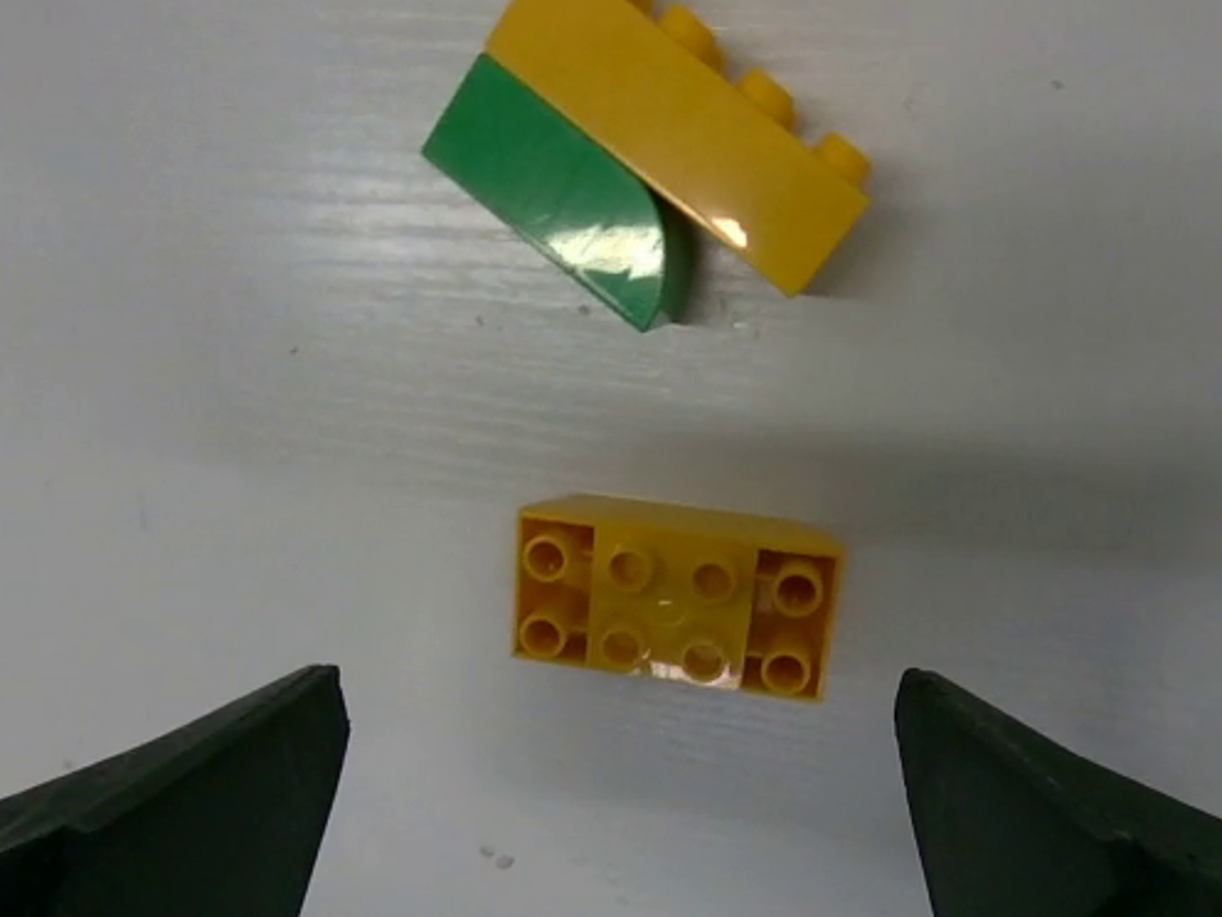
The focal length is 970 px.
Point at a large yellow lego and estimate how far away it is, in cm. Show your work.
Location: (713, 141)
Opposite edges: (635, 170), (720, 65)
Size in pixels = √((720 − 635)² + (170 − 65)²) = 135 px
True size ≈ 2.0 cm
Depth = focal length × true size ÷ size in pixels = 970 × 2.0 ÷ 135 = 14.4 cm
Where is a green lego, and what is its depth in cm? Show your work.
Location: (498, 141)
Opposite edges: (533, 243), (606, 153)
Size in pixels = √((606 − 533)² + (243 − 153)²) = 116 px
True size ≈ 1.8 cm
Depth = focal length × true size ÷ size in pixels = 970 × 1.8 ÷ 116 = 15.1 cm
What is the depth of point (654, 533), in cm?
18.3
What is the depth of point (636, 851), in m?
0.23
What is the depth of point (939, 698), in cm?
12.9
